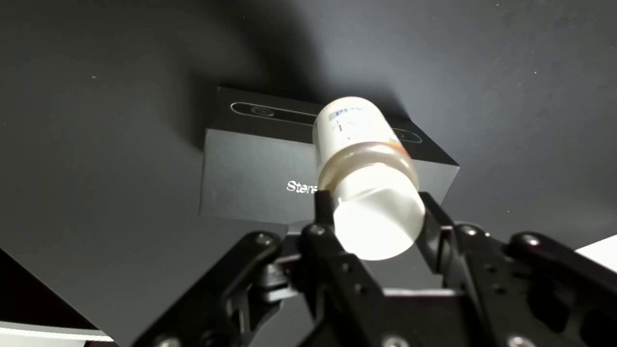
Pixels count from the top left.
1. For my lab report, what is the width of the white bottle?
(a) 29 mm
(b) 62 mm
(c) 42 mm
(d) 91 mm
(c)
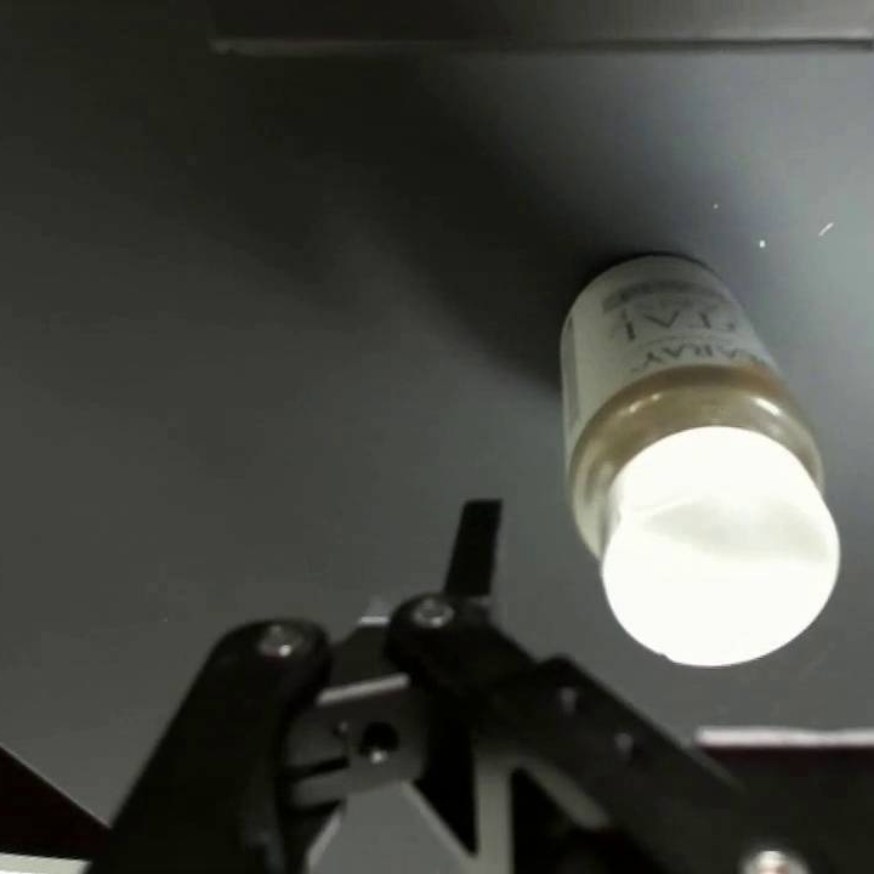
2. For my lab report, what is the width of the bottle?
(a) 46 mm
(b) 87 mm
(a)
